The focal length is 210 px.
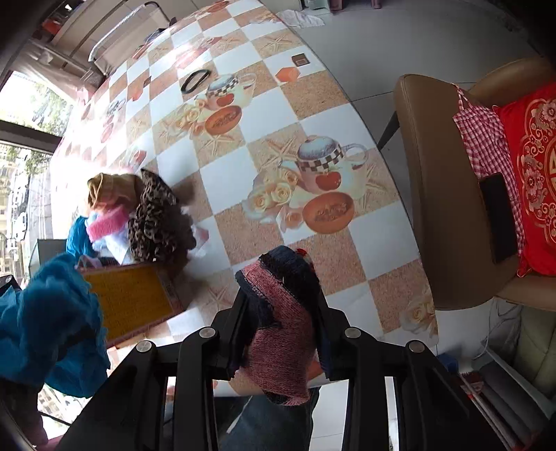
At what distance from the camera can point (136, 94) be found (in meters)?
0.278

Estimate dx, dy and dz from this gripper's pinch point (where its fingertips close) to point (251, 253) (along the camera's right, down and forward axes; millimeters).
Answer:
(-33, -19, 100)

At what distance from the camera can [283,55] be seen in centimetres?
21.8

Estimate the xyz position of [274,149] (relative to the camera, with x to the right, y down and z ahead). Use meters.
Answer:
(-0.007, -0.097, 0.223)

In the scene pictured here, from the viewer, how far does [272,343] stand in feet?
0.247

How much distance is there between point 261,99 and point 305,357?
26.8 centimetres

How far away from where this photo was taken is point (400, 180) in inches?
28.40

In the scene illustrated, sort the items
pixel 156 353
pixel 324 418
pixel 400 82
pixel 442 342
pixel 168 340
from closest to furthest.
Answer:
1. pixel 156 353
2. pixel 168 340
3. pixel 400 82
4. pixel 442 342
5. pixel 324 418

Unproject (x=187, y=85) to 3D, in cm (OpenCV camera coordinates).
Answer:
(-14.7, -23.9, 25.0)

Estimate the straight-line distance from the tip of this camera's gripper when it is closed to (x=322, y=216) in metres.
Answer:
0.109

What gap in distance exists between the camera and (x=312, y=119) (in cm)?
21.3

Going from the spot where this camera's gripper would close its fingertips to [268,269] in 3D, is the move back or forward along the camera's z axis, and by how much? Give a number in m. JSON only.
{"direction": "back", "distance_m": 0.037}

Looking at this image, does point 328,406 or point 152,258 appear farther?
point 328,406

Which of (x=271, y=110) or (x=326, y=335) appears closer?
(x=326, y=335)

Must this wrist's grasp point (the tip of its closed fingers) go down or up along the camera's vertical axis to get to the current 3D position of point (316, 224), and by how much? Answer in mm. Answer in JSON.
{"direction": "up", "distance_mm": 49}

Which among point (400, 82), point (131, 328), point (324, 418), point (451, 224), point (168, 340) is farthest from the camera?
point (324, 418)

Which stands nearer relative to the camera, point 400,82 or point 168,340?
point 168,340

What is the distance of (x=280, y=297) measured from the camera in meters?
0.085

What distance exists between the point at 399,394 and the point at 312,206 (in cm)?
18.5

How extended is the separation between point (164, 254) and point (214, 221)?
73mm

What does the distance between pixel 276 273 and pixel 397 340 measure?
0.617 ft

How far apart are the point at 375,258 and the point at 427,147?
252mm

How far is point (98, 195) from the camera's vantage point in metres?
0.202

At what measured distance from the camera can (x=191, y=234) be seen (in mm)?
245

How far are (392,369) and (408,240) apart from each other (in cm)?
16.5

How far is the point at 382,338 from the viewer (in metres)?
0.193

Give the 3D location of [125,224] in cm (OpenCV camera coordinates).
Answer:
(-21.0, -1.7, 23.5)
